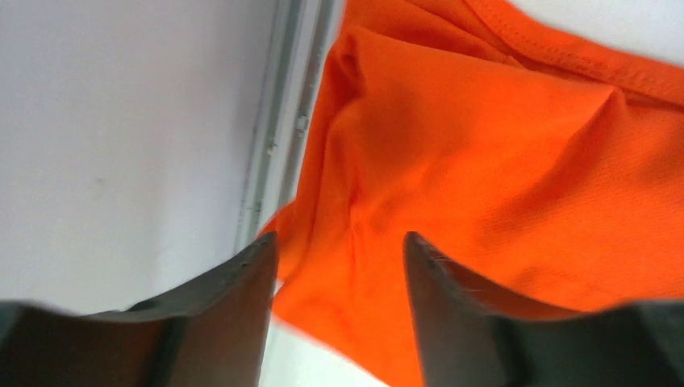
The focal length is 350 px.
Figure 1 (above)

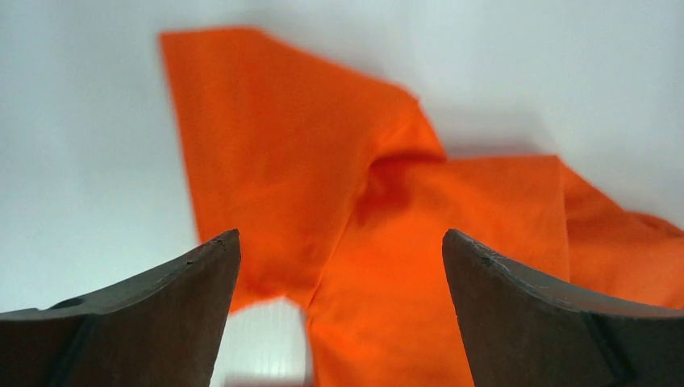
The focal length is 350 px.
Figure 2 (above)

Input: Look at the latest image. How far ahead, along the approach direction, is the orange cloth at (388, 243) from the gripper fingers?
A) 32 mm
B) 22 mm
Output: A) 32 mm
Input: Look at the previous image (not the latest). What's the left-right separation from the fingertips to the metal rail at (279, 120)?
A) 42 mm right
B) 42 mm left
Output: B) 42 mm left
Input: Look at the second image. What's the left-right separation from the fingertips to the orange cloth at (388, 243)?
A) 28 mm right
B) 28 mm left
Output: A) 28 mm right
